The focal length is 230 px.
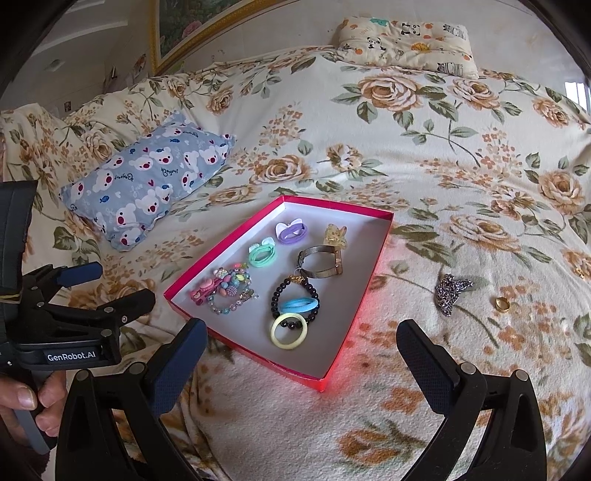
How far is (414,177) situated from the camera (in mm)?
502

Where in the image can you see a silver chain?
(450, 292)

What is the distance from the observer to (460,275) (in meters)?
0.247

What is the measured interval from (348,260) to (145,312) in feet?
0.796

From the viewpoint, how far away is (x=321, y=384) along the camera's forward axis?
15.4 centimetres

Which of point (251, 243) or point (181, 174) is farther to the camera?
point (181, 174)

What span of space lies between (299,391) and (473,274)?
0.261 meters

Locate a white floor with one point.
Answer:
(362, 278)

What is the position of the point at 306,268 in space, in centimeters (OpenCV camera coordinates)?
(0.9, 1.9, 29.6)

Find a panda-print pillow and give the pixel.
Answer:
[406,44]

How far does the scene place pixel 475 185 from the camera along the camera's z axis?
42.5 centimetres

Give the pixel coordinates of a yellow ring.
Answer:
[290,331]

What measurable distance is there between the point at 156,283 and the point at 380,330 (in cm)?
35.7

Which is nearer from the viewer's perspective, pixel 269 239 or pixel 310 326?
pixel 310 326

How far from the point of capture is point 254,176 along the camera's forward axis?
0.653 metres

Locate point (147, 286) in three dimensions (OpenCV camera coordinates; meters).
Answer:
(-0.272, 0.059, 0.335)

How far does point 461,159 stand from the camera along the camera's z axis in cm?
44.1

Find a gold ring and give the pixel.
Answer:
[502, 303]

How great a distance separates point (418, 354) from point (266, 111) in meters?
0.756

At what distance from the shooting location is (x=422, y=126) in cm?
46.8

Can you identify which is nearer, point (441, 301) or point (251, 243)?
point (441, 301)

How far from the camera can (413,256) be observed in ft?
0.980
